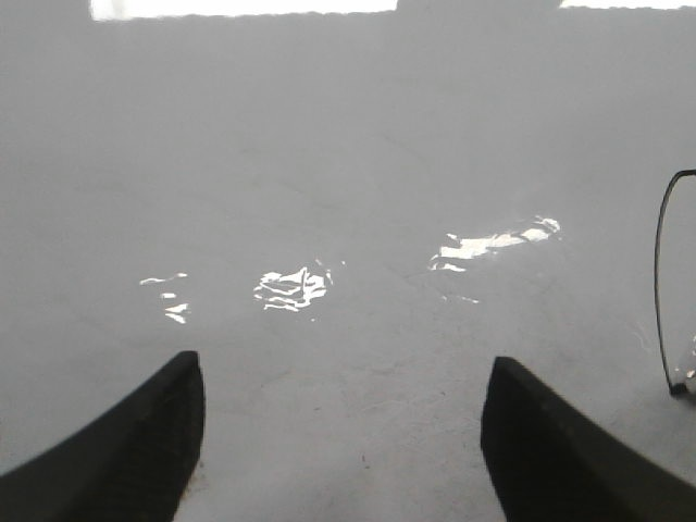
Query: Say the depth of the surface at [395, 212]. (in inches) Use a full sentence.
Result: The surface at [395, 212] appears at a camera distance of 8.3 inches.
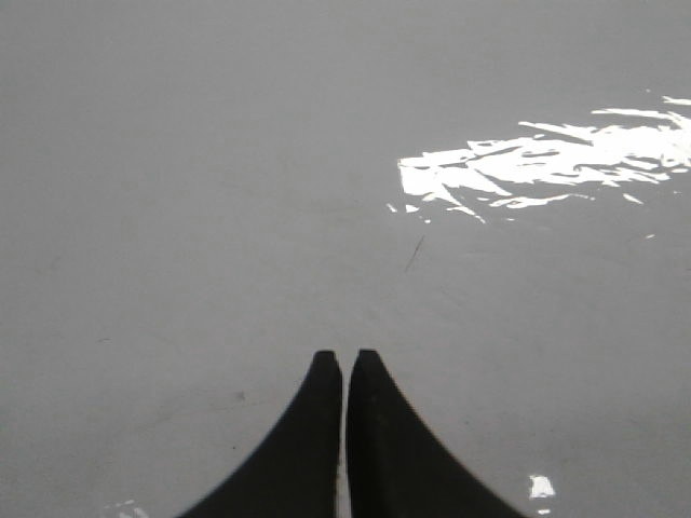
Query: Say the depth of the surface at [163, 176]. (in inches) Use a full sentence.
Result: The surface at [163, 176] appears at a camera distance of 9.4 inches.
